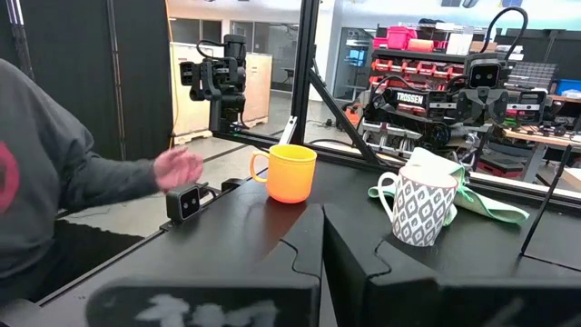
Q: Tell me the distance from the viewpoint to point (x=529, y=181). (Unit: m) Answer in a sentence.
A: I'd estimate 2.73 metres.
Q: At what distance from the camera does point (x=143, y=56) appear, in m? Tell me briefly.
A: Roughly 2.39 metres from the viewpoint.
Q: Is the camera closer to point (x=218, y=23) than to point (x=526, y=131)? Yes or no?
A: no
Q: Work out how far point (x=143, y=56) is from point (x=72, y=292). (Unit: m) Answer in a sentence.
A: The distance is about 2.52 metres.
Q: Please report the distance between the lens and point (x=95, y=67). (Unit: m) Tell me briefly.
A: Depth: 2.07 metres.
